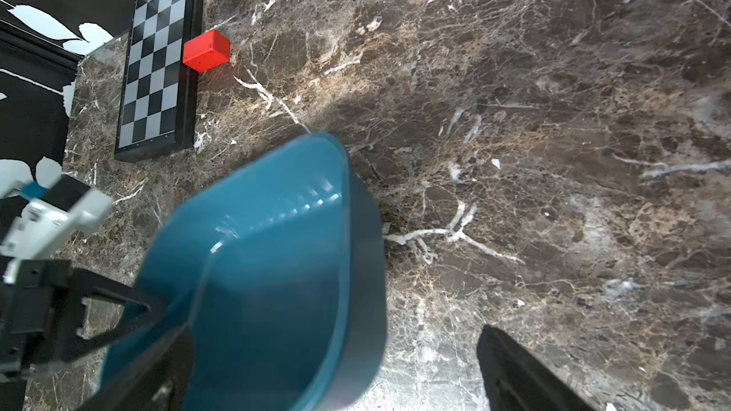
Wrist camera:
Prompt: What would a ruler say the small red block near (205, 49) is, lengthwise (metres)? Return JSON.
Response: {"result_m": 0.067}

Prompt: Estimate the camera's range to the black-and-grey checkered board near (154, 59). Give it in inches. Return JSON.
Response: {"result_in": 16.7}

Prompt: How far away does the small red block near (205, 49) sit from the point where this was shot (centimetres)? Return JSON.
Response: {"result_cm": 37.4}

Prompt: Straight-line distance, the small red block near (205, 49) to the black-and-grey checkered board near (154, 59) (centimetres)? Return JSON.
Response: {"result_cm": 11.1}

